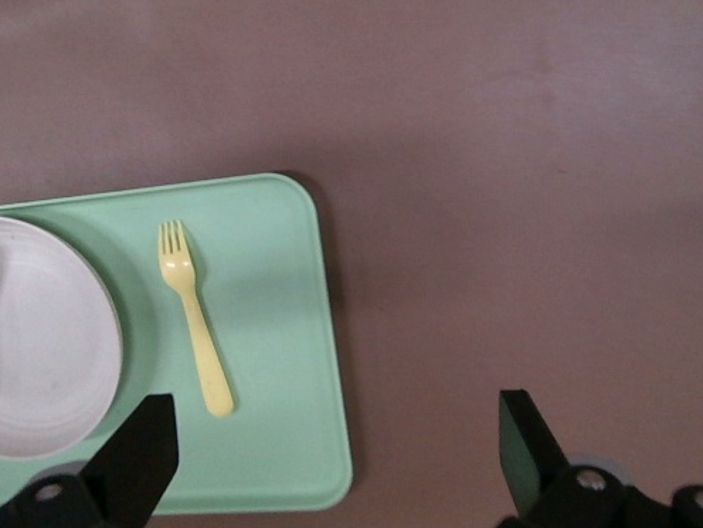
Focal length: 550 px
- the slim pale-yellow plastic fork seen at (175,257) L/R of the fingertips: left
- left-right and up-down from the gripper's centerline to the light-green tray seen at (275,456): 6.6cm to the left / 17.6cm down
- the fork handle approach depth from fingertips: 25.7cm
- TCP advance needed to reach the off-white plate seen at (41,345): 27.6cm
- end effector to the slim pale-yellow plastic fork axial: 25.7cm
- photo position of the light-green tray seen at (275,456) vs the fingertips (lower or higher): lower
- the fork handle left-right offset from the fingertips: 11.2cm to the left
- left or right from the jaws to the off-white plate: left
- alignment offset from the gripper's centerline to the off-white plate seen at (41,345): 26.0cm to the left / 9.2cm down
